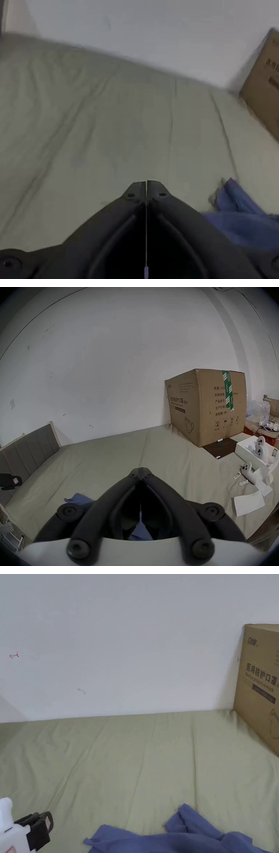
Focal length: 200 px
the shirt at (264, 224) distance from viewpoint (centimetres): 36.9
the surface at (110, 177) distance from lens (centimetres): 41.7
closer: the surface at (195, 26) or the sheet at (7, 140): sheet at (7, 140)
measured distance the sheet at (7, 140) to the shirt at (264, 224) (centimetres): 58.9
